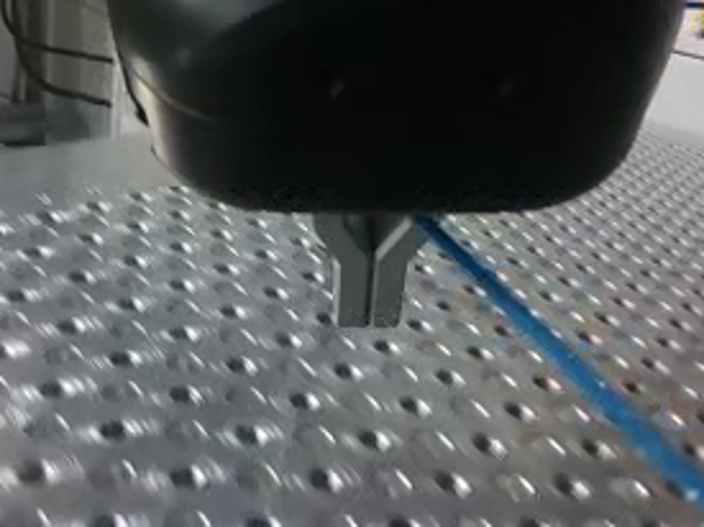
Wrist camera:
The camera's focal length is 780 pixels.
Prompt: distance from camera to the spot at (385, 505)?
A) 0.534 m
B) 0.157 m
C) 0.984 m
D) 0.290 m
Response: B)

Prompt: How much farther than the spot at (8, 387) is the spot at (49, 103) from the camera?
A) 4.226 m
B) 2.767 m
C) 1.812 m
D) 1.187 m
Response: C)

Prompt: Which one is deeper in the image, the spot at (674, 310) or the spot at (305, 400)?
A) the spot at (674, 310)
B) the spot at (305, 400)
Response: A)

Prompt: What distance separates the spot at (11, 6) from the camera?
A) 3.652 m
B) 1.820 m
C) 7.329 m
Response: B)

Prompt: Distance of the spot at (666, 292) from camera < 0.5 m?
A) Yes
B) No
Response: A)

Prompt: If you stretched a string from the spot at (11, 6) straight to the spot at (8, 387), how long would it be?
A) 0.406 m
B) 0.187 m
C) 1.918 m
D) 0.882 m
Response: C)

